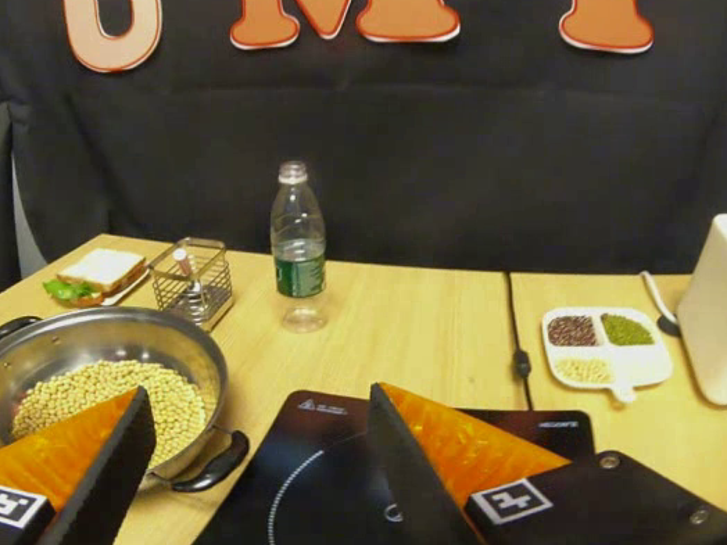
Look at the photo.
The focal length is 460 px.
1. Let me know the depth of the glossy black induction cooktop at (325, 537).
The glossy black induction cooktop at (325, 537) sits about 26 cm away.
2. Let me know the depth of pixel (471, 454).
Pixel (471, 454) sits about 11 cm away.
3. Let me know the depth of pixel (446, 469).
Pixel (446, 469) sits about 11 cm away.
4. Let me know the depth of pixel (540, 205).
Pixel (540, 205) sits about 69 cm away.
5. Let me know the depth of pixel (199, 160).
Pixel (199, 160) sits about 74 cm away.
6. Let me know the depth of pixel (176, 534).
Pixel (176, 534) sits about 28 cm away.
